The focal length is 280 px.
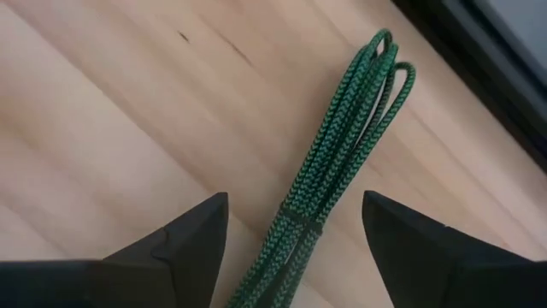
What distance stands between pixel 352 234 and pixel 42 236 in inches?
5.02

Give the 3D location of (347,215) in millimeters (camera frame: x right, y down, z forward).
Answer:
(35, 27, 128)

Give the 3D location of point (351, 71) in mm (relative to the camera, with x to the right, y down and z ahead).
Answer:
(33, -34, 113)

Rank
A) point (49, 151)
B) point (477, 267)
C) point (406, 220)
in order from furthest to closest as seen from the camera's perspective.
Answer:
point (49, 151) > point (406, 220) > point (477, 267)

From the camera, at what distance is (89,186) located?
109mm

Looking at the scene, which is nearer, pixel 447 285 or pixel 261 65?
pixel 447 285

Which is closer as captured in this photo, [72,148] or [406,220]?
[406,220]

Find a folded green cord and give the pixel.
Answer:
(342, 162)

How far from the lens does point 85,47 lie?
0.111 metres

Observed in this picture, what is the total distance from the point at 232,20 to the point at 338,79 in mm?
54

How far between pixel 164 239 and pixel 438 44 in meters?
0.150

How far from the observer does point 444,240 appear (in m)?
0.068

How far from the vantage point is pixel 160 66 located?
0.116m

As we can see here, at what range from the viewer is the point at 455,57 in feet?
0.449

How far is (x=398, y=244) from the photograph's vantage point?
82 mm

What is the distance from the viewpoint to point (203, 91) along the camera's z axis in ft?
0.388

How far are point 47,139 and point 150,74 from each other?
47 millimetres

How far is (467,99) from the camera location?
0.466 feet
